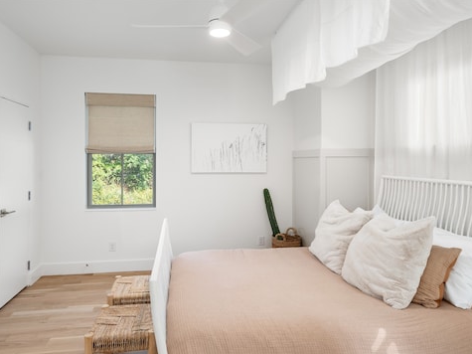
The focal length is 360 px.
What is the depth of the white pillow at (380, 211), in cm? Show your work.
Edge pixels: (374, 205), (405, 223)
Actual size ≈ 30.0 cm
Apparent size = √((405 − 374)² + (223 − 205)²) = 36 px
Depth = focal length × actual size / apparent size = 360 × 30.0 / 36 = 300.0 cm
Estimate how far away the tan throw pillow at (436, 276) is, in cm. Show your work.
Edge pixels: (447, 247), (424, 307)
Actual size ≈ 33.6 cm
Apparent size = √((447 − 424)² + (307 − 247)²) = 64 px
Depth = focal length × actual size / apparent size = 360 × 33.6 / 64 = 189.0 cm
